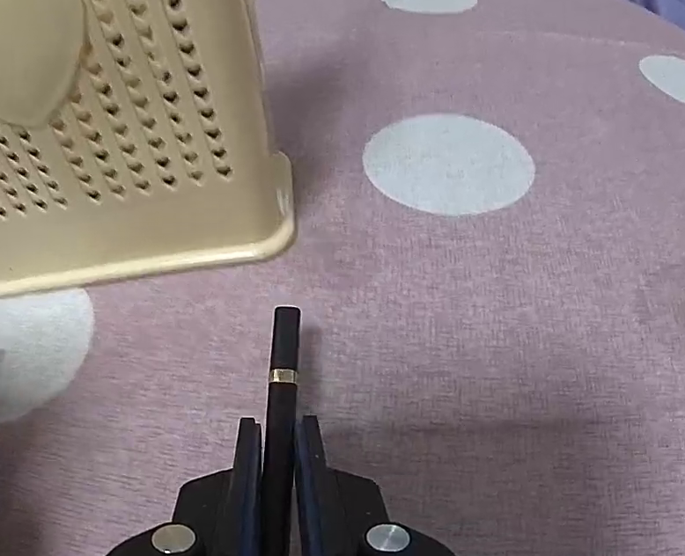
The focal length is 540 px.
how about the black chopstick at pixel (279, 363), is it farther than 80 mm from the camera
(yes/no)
yes
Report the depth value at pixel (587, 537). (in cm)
Close to 11.7 cm.
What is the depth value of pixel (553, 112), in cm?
Close to 24.0 cm.
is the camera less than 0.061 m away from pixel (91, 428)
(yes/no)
no
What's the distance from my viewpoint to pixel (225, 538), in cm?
7.6 cm, roughly.
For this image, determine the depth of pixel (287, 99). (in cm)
That's 26.4 cm.
